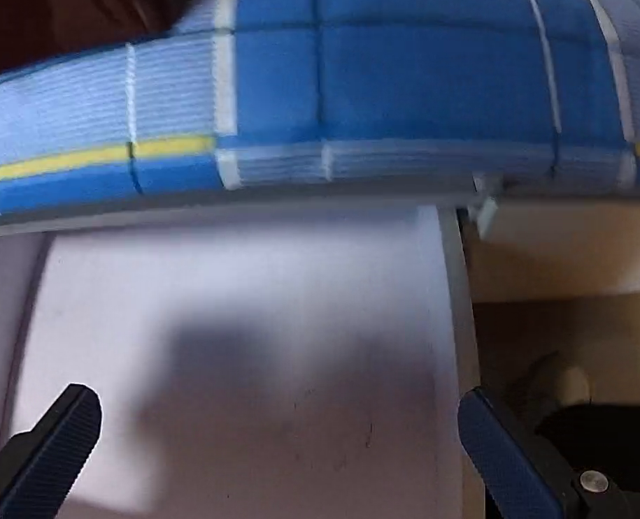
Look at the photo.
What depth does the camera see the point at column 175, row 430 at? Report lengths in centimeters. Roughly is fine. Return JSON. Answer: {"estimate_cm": 33}
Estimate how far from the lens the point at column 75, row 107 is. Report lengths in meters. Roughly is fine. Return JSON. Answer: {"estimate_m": 0.16}
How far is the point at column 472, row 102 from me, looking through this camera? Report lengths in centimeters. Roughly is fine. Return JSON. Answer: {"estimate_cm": 15}
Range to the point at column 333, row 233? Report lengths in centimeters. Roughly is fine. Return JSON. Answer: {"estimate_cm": 41}
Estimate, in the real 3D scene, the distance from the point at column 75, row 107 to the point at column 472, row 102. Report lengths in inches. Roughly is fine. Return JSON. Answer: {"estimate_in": 7}
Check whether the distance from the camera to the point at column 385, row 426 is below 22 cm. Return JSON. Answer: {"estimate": false}
